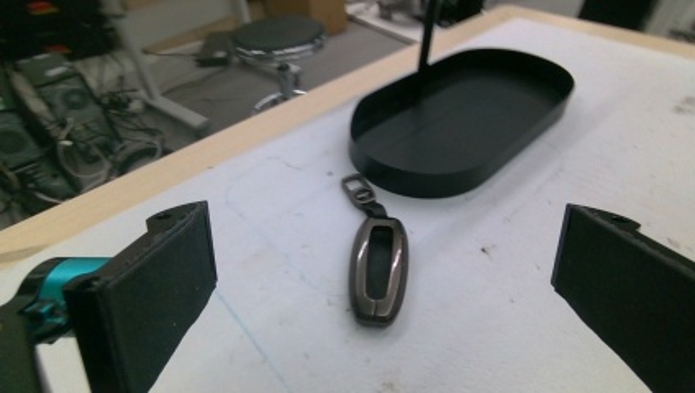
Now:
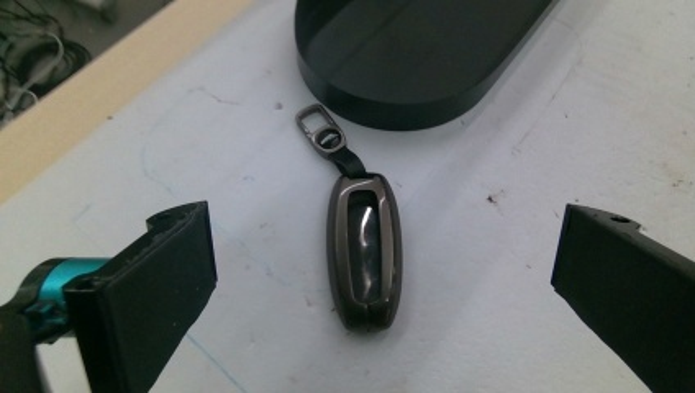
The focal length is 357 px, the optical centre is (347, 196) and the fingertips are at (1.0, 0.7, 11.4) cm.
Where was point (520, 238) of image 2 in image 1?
[506, 279]
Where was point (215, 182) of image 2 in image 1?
[275, 214]
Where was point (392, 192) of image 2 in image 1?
[405, 232]
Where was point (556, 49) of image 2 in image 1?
[543, 159]
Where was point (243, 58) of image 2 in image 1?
[311, 142]
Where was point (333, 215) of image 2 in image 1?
[358, 241]
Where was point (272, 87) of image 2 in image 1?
[328, 162]
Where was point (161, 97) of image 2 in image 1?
[249, 159]
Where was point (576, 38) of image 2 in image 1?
[558, 154]
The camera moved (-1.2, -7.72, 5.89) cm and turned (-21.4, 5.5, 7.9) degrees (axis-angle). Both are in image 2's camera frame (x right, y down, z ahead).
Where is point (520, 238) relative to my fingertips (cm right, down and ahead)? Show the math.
In image 1: (506, 279)
Lens distortion: small
With the camera's turn undone = (506, 279) rotated by (21.4, -5.5, -7.9) degrees = (466, 124)
Parallax in y = 124 − 238 = -114 px
Pixels from centre = 124 − 196 = -72 px
Depth = (focal length × move down − pixels from centre × move ahead) ÷ parallax = (357 × (-7.72) − (-72) × 5.89) ÷ (-114) = (-2756.04 − (-424.08)) ÷ (-114) = -2331.96 ÷ (-114) = 20.5 cm
Right of the camera = (x − centre x) × depth ÷ focal length = (520 − 347) × 20.5 ÷ 357 = 9.9 cm
Down from the camera = (y − centre y) × depth ÷ focal length = (238 − 196) × 20.5 ÷ 357 = 2.4 cm
From the fingertips = (right, down, depth) − fingertips = (9.9, 2.4, 20.5) − (1.0, 0.7, 11.4) = (8.9, 1.7, 9.1) cm
Between the fingers? no
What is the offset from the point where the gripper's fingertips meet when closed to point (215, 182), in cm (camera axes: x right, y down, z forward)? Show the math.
In image 1: (275, 214)
Lens distortion: small
With the camera's turn undone = (275, 214) rotated by (21.4, -5.5, -7.9) degrees = (228, 89)
Parallax in y = 89 − 182 = -93 px
Pixels from centre = 89 − 196 = -107 px
Depth = (focal length × move down − pixels from centre × move ahead) ÷ parallax = (357 × (-7.72) − (-107) × 5.89) ÷ (-93) = (-2756.04 − (-630.23)) ÷ (-93) = -2125.81 ÷ (-93) = 22.9 cm
Right of the camera = (x − centre x) × depth ÷ focal length = (215 − 347) × 22.9 ÷ 357 = -8.5 cm
Down from the camera = (y − centre y) × depth ÷ focal length = (182 − 196) × 22.9 ÷ 357 = -0.9 cm
From the fingertips = (right, down, depth) − fingertips = (-8.5, -0.9, 22.9) − (1.0, 0.7, 11.4) = (-9.5, -1.6, 11.5) cm
Between the fingers? no
